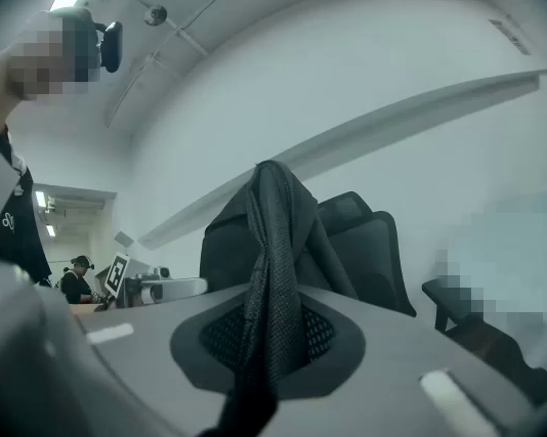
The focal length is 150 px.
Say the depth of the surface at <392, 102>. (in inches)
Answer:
21 inches
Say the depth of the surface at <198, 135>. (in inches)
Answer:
43 inches
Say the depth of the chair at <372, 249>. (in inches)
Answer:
26 inches
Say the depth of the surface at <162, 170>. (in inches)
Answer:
52 inches
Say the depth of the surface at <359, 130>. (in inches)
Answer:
29 inches
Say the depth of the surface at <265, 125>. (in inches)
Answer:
33 inches
